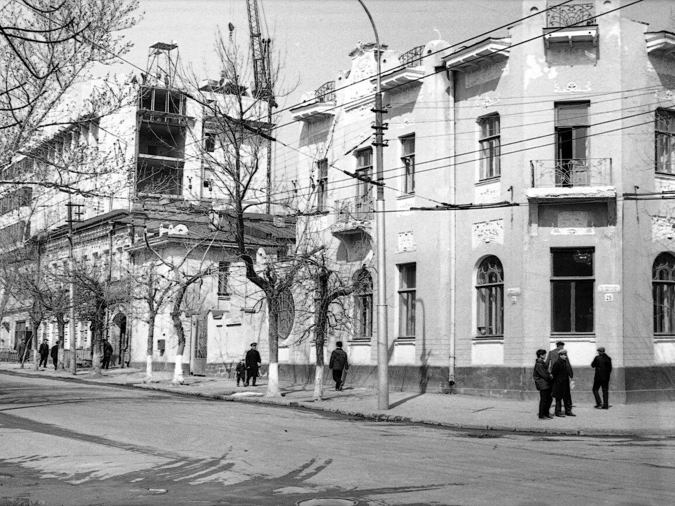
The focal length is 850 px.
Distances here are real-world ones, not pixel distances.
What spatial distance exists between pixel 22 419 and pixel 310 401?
29.7 ft

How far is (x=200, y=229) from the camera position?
159 ft

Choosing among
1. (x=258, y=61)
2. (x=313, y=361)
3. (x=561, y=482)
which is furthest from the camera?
(x=258, y=61)

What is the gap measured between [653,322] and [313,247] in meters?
11.1

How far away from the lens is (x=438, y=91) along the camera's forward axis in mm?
27850

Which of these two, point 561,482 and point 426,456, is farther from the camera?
point 426,456

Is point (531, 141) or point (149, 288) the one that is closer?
point (531, 141)

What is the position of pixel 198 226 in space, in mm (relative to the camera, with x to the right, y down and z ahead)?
(-7975, -1491, 48855)

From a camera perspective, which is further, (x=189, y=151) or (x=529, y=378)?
(x=189, y=151)

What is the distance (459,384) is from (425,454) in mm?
13282

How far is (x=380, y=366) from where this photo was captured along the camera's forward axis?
22.4 meters

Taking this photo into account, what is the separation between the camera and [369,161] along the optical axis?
30.8 m

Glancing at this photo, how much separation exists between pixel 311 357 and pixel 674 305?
1444cm

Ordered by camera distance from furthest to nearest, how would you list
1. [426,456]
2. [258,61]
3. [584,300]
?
[258,61], [584,300], [426,456]

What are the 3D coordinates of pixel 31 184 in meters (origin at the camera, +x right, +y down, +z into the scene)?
(-7.09, -1.59, 19.74)

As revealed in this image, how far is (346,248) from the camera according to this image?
3149 centimetres

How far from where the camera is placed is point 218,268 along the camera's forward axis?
1473 inches

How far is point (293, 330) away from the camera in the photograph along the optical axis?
34614 millimetres

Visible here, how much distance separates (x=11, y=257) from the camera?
5384 cm

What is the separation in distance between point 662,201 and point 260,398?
536 inches

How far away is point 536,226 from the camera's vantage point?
24.8 metres

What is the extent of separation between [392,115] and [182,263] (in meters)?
10.6

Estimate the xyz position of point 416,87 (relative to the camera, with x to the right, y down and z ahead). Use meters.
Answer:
(2.66, -5.52, 28.53)
